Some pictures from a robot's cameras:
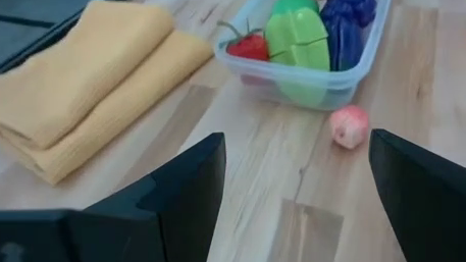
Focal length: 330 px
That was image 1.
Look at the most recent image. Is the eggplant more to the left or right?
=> Right.
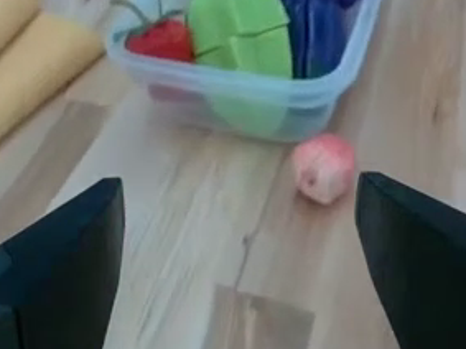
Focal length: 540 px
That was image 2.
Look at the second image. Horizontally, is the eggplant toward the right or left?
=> Right.
